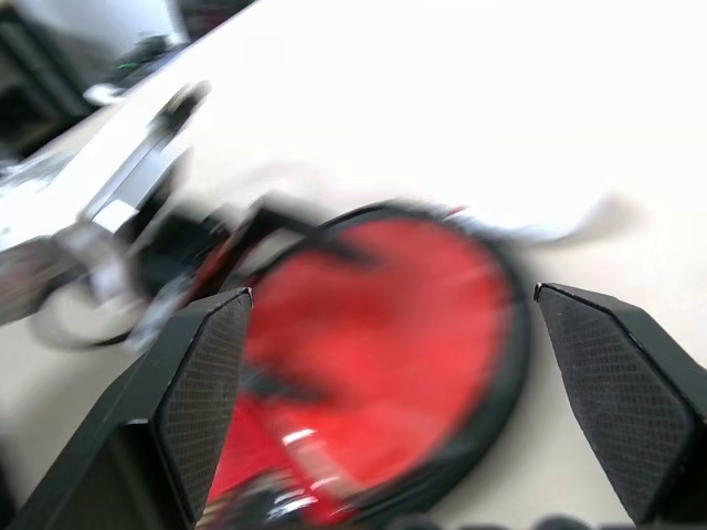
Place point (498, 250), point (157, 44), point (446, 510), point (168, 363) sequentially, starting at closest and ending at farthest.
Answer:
point (168, 363) < point (446, 510) < point (498, 250) < point (157, 44)

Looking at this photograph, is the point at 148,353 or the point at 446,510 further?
the point at 446,510

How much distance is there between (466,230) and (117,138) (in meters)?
0.176

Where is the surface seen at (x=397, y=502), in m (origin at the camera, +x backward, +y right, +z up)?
(-0.168, 0.019, -0.092)

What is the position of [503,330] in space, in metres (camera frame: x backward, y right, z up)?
(-0.197, 0.070, -0.030)

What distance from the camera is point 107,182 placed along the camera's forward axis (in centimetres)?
17.1

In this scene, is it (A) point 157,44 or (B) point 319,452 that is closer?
(B) point 319,452

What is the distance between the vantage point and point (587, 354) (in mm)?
83

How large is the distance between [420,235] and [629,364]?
0.579 ft

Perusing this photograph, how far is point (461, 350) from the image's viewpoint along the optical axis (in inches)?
7.71

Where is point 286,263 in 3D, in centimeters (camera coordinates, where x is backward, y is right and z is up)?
(-24.6, -3.4, 0.1)

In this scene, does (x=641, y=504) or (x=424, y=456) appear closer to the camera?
(x=641, y=504)

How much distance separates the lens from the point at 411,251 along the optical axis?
239mm

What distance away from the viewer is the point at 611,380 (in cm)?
7.5

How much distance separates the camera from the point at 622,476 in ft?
0.237

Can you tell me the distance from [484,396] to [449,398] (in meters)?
0.015

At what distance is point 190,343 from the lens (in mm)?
71

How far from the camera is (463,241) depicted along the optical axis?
0.235m

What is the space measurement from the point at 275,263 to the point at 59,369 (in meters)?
0.178

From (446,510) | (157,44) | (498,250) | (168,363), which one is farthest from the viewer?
(157,44)

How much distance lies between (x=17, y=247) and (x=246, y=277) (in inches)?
4.09

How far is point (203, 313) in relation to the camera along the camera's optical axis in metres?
0.079

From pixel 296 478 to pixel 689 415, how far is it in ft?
0.525
